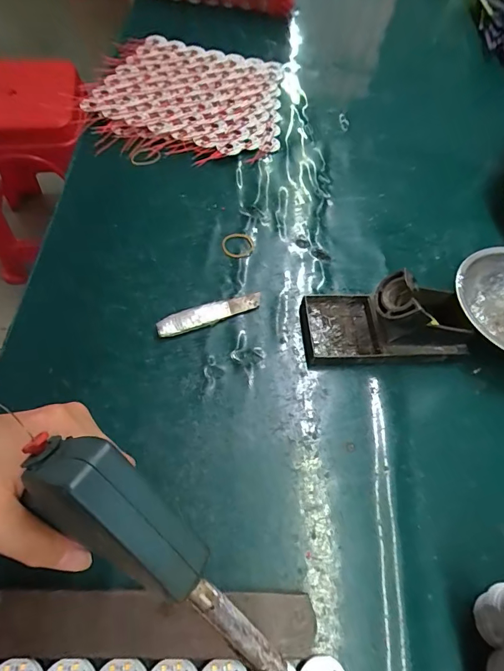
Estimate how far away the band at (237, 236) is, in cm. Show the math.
Edges: (221, 246), (254, 246)
Actual size ≈ 3.5 cm
Size in pixels = 254 − 221 = 33 px
Focal length ≈ 400 px
Distance = focal length × actual size ÷ size in pixels = 400 × 3.5 ÷ 33 = 42.4 cm
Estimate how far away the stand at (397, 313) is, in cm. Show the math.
Edges: (301, 332), (470, 324)
Actual size ≈ 15.3 cm
Size in pixels = √((470 − 301)² + (332 − 324)²) = 169 px
Distance = focal length × actual size ÷ size in pixels = 400 × 15.3 ÷ 169 = 36.2 cm
